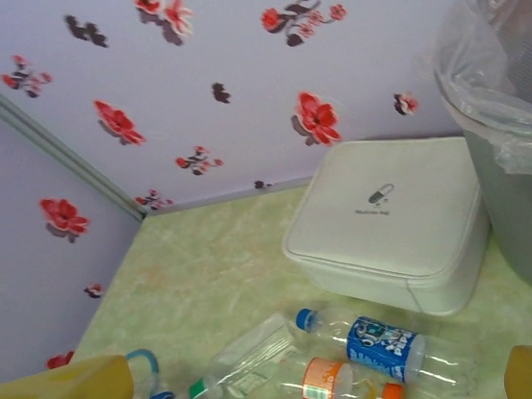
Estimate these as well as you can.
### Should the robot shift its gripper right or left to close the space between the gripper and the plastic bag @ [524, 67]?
right

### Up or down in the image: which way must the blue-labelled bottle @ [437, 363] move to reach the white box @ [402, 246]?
up

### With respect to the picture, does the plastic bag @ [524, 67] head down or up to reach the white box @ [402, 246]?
down

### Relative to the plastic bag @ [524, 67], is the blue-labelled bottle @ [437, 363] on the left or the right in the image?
left

